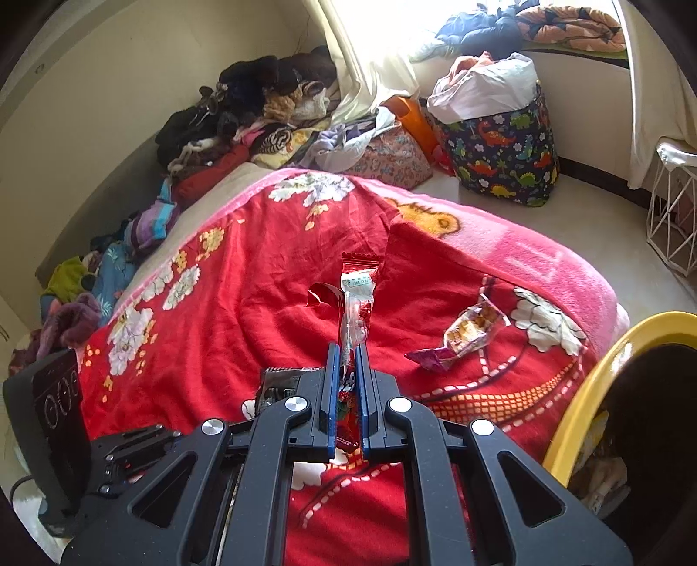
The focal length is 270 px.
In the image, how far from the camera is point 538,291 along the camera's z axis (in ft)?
0.596

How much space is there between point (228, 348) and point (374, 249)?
19.7cm

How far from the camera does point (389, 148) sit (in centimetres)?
119.5

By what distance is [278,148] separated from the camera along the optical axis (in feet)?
4.650

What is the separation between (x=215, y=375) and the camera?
0.248m

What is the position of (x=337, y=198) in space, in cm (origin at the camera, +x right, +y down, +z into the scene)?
(-1.4, -13.9, 40.5)

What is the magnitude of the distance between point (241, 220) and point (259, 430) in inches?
21.96

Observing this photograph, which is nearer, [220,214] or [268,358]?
[268,358]

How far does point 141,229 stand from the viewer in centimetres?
94.8

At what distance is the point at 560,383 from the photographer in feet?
0.463

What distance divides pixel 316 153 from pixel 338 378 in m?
1.390

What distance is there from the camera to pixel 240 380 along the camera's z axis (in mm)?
242

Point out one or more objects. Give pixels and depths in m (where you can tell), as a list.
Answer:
- candy wrapper (471, 331): 0.190 m
- yellow-rimmed bin (584, 392)
- red wrapper (355, 301): 0.141 m

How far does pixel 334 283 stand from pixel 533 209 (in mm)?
1064

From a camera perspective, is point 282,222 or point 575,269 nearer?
point 575,269

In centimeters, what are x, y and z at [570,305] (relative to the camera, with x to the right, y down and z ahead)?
(19.9, 1.7, 17.6)

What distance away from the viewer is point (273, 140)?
4.581 feet

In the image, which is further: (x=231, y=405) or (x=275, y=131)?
(x=275, y=131)
